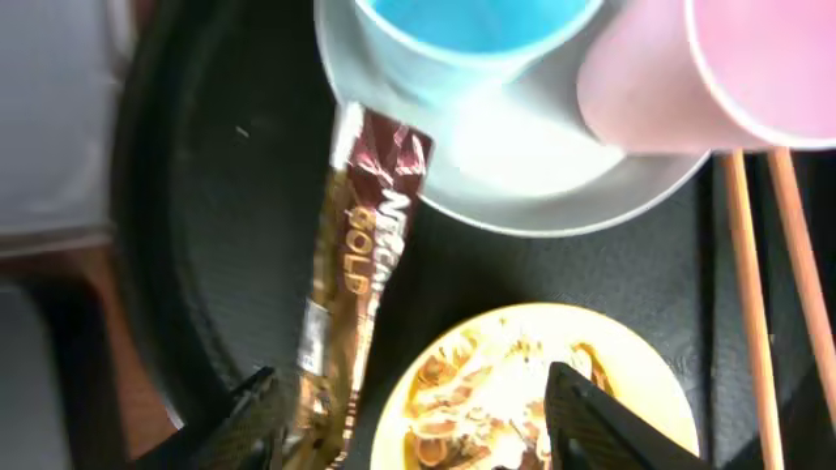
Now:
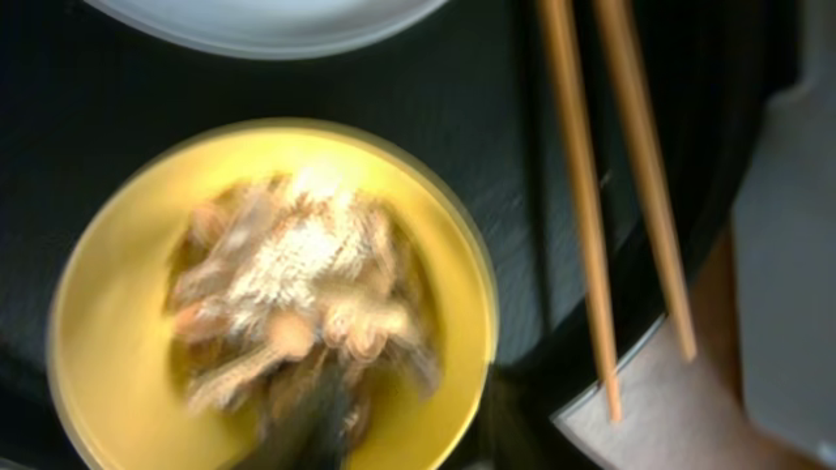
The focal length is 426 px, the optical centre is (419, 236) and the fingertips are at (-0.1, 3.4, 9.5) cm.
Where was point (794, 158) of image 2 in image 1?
out of view
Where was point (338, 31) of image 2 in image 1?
[543, 223]
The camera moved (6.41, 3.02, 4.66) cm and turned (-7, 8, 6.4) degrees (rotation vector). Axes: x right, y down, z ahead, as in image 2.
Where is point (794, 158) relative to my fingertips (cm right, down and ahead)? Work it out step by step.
In image 1: out of view, so can't triangulate
Depth by eye ≈ 16.9 cm
Right of the camera ≈ 15.1 cm
Down from the camera ≈ -3.1 cm
Offset = (right, down, depth) - fingertips = (15.1, -3.1, 16.9) - (-0.1, 3.4, 9.5) = (15.2, -6.5, 7.4) cm
Between the fingers? no
